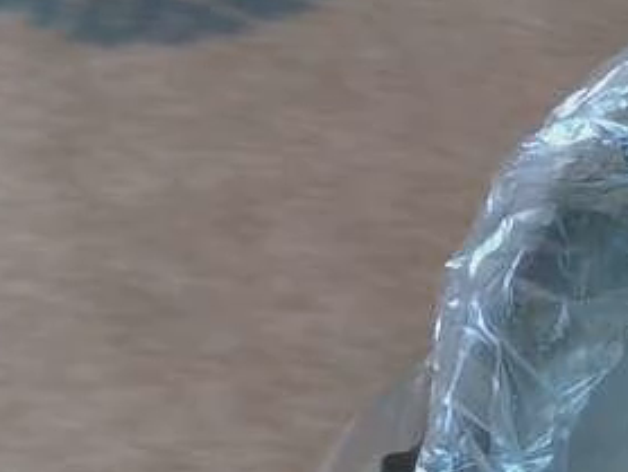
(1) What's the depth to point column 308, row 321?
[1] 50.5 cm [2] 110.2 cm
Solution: [1] 50.5 cm
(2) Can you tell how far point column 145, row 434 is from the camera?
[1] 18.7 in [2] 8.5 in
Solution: [1] 18.7 in
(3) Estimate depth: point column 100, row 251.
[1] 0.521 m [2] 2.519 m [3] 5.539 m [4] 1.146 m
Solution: [1] 0.521 m
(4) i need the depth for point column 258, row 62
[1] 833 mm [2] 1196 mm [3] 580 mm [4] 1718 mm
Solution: [3] 580 mm
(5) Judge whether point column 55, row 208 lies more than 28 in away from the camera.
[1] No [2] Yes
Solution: [1] No
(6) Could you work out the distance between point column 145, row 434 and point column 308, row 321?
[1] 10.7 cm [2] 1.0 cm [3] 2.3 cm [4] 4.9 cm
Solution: [1] 10.7 cm
